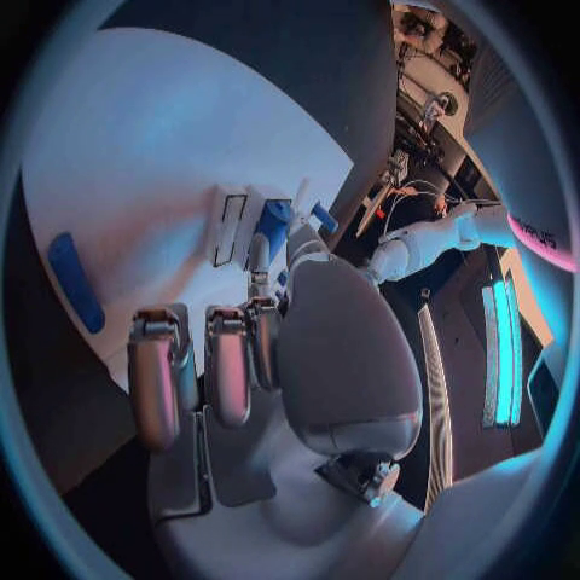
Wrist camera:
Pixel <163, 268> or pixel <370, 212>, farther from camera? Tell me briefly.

Farther: pixel <370, 212>

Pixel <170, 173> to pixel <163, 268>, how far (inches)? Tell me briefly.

The distance is about 2.3 in.

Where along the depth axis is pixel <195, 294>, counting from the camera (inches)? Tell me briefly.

Maybe 5.9 in.

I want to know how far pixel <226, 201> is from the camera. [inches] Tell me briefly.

Depth: 4.0 in.

